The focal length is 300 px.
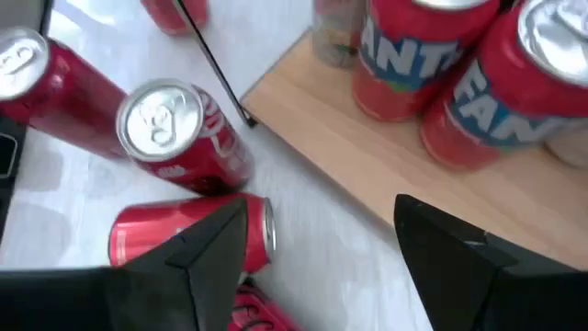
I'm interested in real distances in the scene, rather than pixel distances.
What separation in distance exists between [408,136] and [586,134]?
0.112 meters

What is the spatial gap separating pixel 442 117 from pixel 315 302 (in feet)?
0.597

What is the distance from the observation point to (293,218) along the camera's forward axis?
281 mm

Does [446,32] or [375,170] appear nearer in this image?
[446,32]

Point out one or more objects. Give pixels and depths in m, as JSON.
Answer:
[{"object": "light-wood board", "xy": [368, 157], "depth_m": 0.246}]

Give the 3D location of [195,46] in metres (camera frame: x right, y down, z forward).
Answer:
(-0.111, -0.136, 0.341)

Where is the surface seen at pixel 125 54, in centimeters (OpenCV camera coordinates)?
(-19.5, -12.9, 34.6)

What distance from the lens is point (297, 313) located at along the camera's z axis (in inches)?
10.19

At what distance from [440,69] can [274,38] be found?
216 millimetres

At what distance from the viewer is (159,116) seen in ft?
0.584

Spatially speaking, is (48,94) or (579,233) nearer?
(48,94)

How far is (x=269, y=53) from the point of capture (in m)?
0.331

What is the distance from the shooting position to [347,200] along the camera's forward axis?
28.1cm

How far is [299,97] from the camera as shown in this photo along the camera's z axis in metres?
0.263

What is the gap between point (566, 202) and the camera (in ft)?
0.738

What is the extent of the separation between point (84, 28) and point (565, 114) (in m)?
0.465

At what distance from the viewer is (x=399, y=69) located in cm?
17.2

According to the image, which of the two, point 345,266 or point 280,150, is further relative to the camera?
point 280,150
